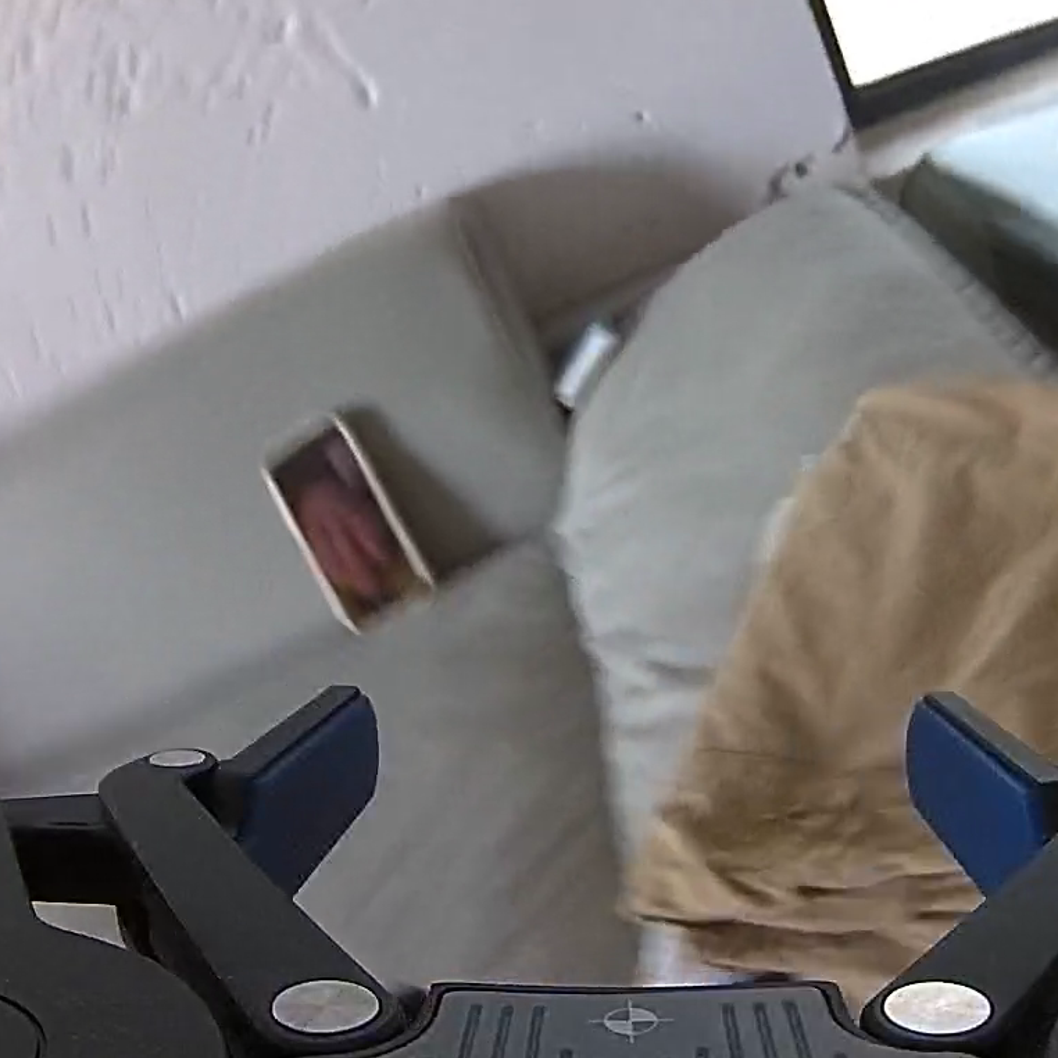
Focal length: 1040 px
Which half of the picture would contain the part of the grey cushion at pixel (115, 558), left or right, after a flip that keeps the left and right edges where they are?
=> Left.
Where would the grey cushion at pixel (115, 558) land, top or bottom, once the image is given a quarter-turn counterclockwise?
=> Bottom.
